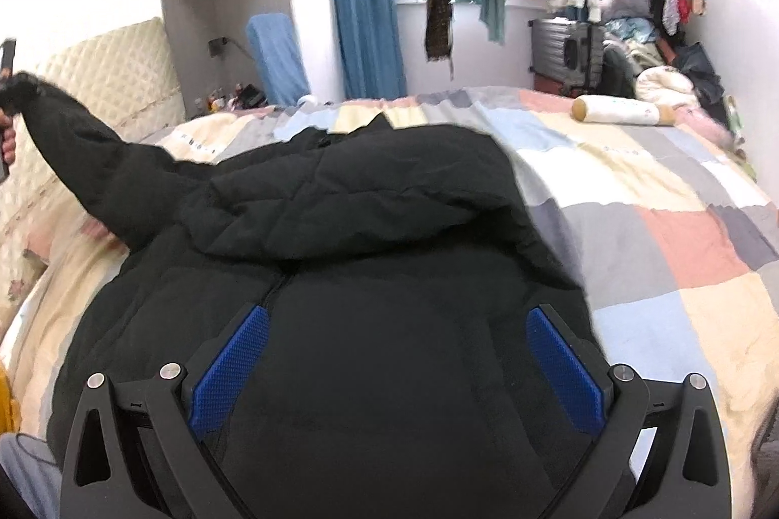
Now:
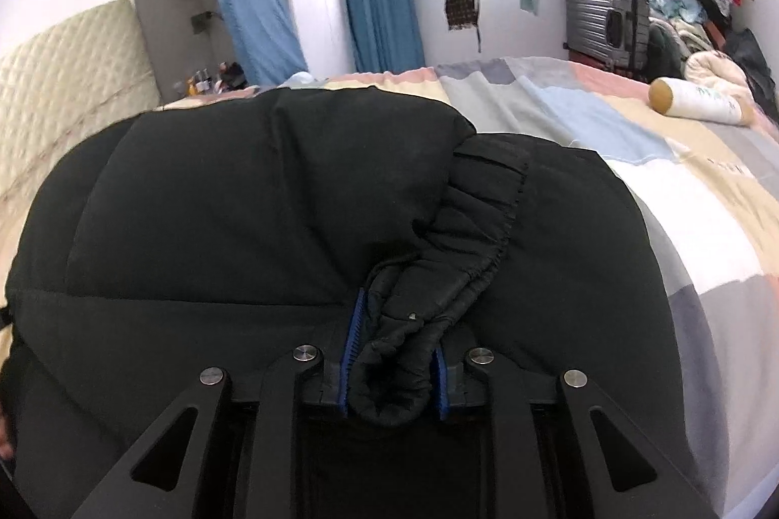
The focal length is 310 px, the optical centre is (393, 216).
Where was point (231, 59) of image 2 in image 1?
[246, 81]
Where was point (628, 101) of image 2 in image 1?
[556, 115]
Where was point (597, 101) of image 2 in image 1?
[528, 116]
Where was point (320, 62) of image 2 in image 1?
[320, 86]
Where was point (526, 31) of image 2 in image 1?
[495, 58]
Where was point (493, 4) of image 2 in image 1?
[466, 35]
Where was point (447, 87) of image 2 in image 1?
[425, 111]
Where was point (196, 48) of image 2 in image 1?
[212, 69]
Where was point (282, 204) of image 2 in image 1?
[378, 147]
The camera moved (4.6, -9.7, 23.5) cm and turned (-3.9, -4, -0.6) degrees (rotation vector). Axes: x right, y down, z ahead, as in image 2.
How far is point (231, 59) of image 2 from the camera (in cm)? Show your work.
Match in image 1: (246, 81)
Lens distortion: too large to triangulate
Estimated depth ≈ 106.9 cm
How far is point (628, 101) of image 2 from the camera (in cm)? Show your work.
Match in image 1: (556, 115)
Lens distortion: too large to triangulate
Estimated depth ≈ 40.9 cm
